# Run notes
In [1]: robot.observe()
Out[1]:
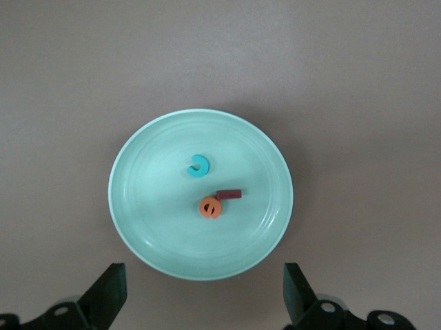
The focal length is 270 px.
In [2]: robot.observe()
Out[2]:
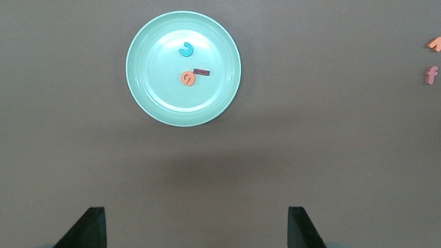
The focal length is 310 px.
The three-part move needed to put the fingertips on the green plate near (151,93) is 4.2 inches to the left, 1.3 inches up and 15.1 inches forward.
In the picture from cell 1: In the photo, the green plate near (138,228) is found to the left of the gripper.
